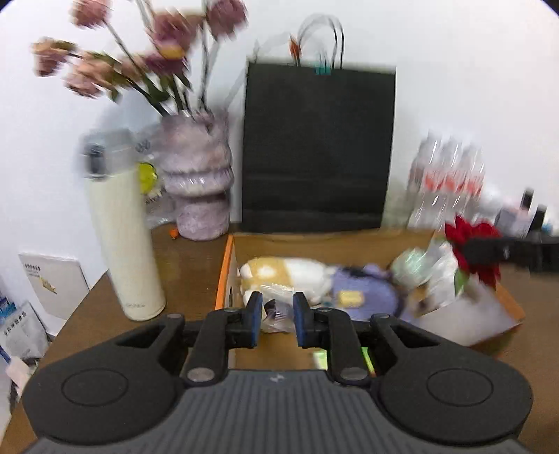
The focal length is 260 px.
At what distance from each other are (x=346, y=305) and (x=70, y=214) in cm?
75.4

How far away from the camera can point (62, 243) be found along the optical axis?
0.626m

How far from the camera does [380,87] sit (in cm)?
34.8

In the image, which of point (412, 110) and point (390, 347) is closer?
point (390, 347)

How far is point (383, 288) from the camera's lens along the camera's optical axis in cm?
34.3

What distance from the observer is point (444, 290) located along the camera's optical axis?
29.7cm

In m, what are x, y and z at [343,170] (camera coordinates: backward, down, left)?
(-0.417, -0.106, -0.107)

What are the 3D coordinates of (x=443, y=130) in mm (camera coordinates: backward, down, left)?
(-469, -233, -368)

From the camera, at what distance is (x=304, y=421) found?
0.044m

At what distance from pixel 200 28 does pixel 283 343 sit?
417 mm

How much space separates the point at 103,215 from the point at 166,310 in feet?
0.502

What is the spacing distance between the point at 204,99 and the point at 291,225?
0.856 feet

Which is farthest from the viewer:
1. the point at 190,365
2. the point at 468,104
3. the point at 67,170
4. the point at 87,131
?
the point at 67,170

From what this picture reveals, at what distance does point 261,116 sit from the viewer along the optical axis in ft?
1.270

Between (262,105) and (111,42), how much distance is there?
418 mm

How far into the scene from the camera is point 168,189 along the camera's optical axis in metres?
0.430

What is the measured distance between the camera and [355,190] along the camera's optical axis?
0.429 meters

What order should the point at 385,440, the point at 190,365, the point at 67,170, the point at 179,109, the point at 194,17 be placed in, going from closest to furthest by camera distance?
1. the point at 385,440
2. the point at 190,365
3. the point at 194,17
4. the point at 179,109
5. the point at 67,170

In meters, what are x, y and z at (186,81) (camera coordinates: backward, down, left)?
(-0.323, -0.227, 0.139)

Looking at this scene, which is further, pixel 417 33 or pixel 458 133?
pixel 458 133

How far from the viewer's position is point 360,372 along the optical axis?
0.196 ft

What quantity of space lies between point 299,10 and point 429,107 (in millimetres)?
337
